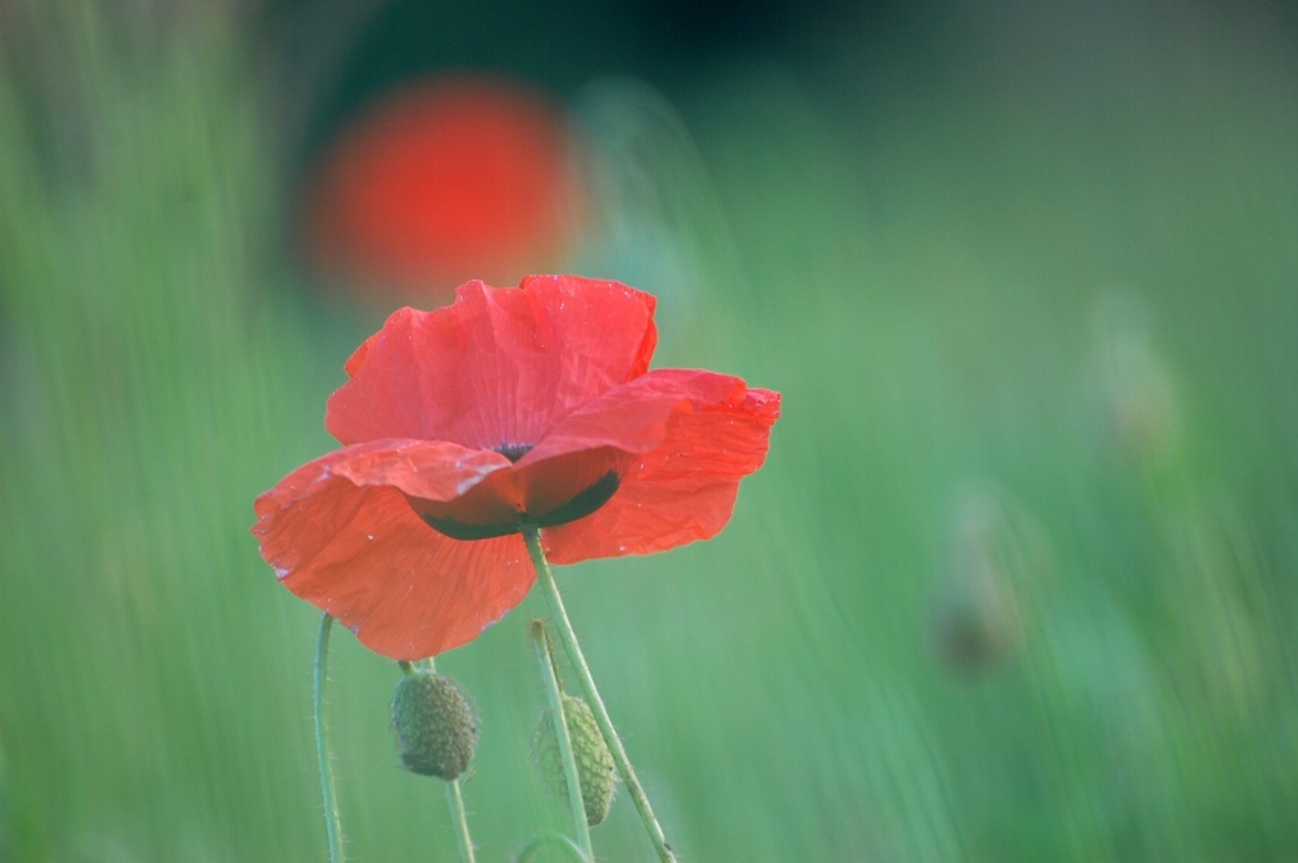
The poppy petal near (494, 362) — how long is it?
Options: 44 millimeters | 31 millimeters | 22 millimeters

44 millimeters

Depth reading at the poppy petal near (494, 362)?
Options: 2538 millimeters | 241 millimeters | 529 millimeters | 1159 millimeters

241 millimeters

